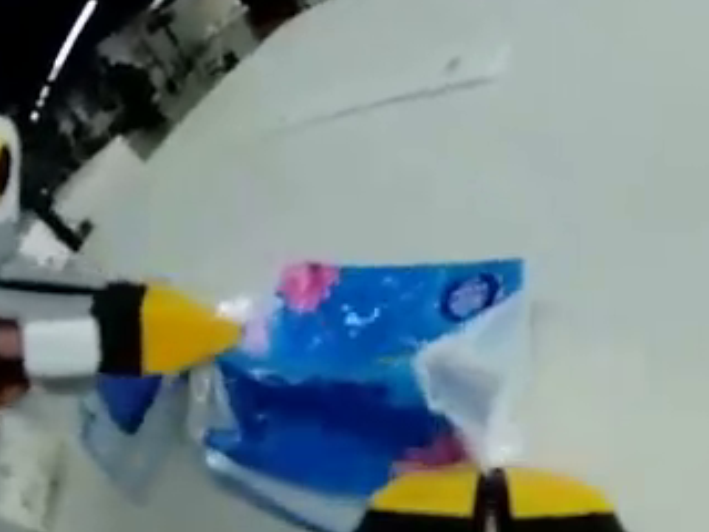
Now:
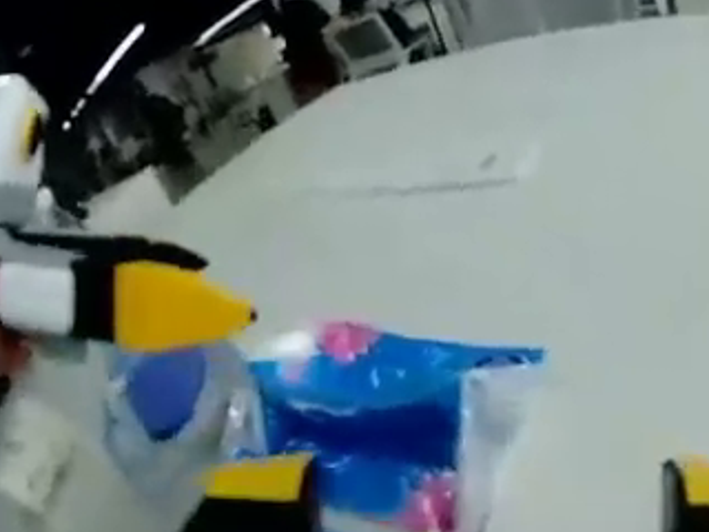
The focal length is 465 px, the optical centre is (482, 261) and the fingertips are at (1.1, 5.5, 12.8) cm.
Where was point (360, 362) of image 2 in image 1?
[323, 309]
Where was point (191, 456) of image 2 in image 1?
[161, 443]
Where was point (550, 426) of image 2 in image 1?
[543, 356]
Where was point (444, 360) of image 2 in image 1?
[410, 293]
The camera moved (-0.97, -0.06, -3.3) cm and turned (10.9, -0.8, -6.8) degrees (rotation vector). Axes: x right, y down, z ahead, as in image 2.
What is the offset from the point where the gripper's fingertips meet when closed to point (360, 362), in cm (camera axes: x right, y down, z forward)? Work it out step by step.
In image 1: (323, 309)
Lens distortion: small
With the camera's turn undone = (323, 309) rotated by (-10.9, 0.8, 6.8) degrees = (315, 381)
Parallax in x = 315 - 360 = -45 px
Pixels from centre = 315 - 482 = -167 px
Depth = (focal length × move right - pixels from centre × move ahead) / parallax = (465 × (-0.97) - (-167) × (-3.3)) / (-45) = (-451.05 - 551.1) / (-45) = -1002.15 / (-45) = 22.3 cm
Right of the camera ≈ -6.1 cm
Down from the camera ≈ 5.0 cm
Offset = (right, down, depth) - fingertips = (-6.1, 5.0, 22.3) - (1.1, 5.5, 12.8) = (-7.2, -0.5, 9.5) cm
Between the fingers? no
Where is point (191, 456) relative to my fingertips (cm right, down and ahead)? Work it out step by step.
In image 1: (161, 443)
Lens distortion: too large to triangulate
Depth by eye ≈ 21.8 cm
Right of the camera ≈ -17.3 cm
Down from the camera ≈ 11.6 cm
Offset = (right, down, depth) - fingertips = (-17.3, 11.6, 21.8) - (1.1, 5.5, 12.8) = (-18.4, 6.1, 9.0) cm
Between the fingers? no
